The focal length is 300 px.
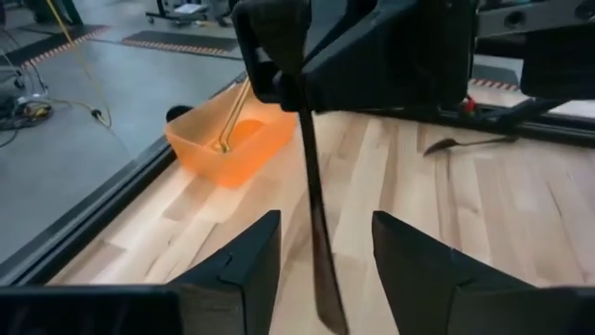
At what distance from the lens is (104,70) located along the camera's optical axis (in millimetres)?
2891

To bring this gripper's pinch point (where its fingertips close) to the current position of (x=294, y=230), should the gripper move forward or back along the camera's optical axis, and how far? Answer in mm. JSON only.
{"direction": "forward", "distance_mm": 256}

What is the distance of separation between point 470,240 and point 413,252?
1.094 feet

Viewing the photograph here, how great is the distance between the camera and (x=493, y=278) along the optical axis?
0.060 metres

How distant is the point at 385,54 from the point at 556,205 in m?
0.429

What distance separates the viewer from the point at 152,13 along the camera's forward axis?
13.448ft

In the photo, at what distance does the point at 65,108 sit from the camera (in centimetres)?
233.3

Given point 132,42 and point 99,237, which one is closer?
point 99,237

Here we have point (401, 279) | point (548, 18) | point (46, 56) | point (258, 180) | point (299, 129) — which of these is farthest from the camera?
point (46, 56)

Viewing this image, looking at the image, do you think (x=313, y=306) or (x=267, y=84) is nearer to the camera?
(x=267, y=84)

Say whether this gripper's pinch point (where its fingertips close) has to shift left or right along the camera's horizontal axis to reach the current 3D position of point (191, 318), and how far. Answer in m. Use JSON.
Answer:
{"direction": "left", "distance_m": 0.023}

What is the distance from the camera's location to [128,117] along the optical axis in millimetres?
2226

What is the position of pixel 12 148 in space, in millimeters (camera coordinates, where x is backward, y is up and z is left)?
(-1942, 142, 1874)

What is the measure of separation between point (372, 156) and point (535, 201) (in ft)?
0.735

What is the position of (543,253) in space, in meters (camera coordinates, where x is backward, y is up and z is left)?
(-0.338, -0.095, -0.276)

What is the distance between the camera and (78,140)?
200.8 cm

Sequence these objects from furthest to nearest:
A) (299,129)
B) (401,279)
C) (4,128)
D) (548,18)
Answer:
1. (4,128)
2. (299,129)
3. (548,18)
4. (401,279)

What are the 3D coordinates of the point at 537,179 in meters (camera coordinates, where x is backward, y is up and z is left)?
(-0.432, -0.013, -0.345)

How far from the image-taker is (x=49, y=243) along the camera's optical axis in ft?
1.080

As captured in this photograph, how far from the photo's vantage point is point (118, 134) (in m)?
2.065

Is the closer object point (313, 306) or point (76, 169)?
point (313, 306)

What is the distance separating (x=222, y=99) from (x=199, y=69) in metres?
2.675

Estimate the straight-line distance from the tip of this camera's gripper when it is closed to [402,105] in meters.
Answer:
0.055

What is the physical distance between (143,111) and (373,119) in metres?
2.220

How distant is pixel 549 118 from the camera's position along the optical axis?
1.716 feet

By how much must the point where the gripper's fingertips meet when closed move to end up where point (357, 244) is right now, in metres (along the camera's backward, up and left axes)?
(-0.240, -0.067, -0.056)

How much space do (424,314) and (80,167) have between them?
219.3 centimetres
